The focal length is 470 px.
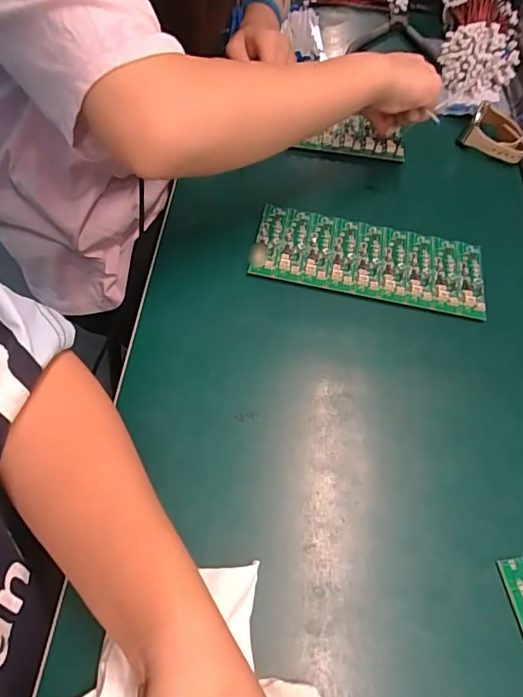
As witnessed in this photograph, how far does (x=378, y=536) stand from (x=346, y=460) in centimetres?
5.0

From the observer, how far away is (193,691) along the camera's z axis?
17.3cm

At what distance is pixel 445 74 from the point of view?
0.552 m

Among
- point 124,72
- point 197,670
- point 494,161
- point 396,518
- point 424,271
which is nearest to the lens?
point 197,670

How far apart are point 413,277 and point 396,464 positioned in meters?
0.163

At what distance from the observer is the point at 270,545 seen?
284 millimetres

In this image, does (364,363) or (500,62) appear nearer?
(364,363)

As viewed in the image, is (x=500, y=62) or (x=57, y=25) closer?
(x=57, y=25)

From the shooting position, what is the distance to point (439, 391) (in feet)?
1.155

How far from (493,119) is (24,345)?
51.5 centimetres

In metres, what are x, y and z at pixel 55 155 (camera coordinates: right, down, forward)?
(-0.205, -0.191, 0.470)

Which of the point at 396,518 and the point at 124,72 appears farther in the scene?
the point at 396,518

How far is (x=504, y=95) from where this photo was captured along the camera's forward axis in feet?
1.800

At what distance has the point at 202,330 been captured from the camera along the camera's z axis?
36.5 cm

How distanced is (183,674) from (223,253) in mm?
305

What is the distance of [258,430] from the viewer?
1.061 feet

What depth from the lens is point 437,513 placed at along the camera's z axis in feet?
0.996

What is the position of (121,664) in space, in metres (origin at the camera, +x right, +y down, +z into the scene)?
(-0.071, 0.159, 0.235)

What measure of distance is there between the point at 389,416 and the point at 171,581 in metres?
0.192

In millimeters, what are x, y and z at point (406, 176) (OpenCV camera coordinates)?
(148, -176, 487)

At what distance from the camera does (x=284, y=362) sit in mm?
354

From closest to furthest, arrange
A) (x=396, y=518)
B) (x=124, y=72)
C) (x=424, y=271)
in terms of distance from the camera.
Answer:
(x=124, y=72), (x=396, y=518), (x=424, y=271)

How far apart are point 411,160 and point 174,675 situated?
0.487 meters
